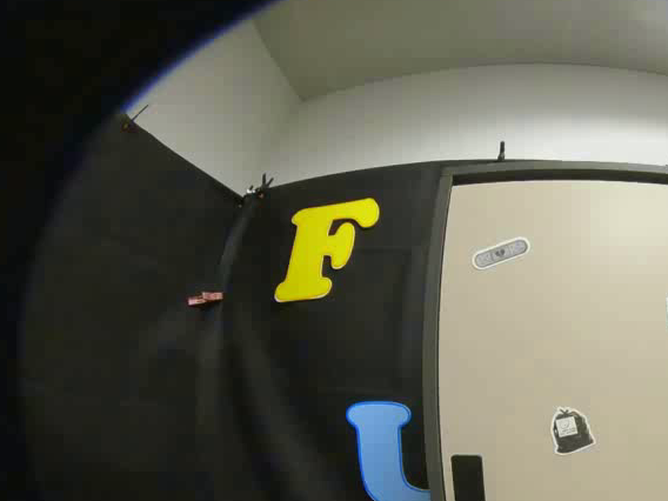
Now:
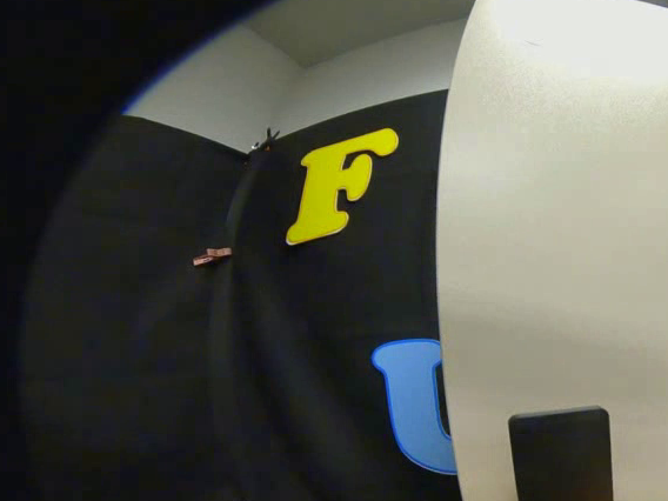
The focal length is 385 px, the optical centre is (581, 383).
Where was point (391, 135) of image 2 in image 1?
[373, 207]
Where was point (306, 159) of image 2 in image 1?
[296, 217]
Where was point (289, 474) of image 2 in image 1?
out of view
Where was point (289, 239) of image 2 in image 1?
[277, 296]
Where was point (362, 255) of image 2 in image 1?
[340, 318]
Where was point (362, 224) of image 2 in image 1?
[342, 290]
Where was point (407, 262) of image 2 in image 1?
[379, 332]
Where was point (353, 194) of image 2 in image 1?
[336, 262]
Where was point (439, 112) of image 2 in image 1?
[415, 192]
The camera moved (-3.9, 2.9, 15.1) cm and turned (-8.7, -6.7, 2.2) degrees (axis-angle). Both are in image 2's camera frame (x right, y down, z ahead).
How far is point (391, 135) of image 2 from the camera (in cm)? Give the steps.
In image 1: (373, 207)
Lens distortion: too large to triangulate
Depth ≈ 60.0 cm
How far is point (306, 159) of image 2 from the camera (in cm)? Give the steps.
In image 1: (296, 217)
Lens distortion: too large to triangulate
Depth ≈ 58.5 cm
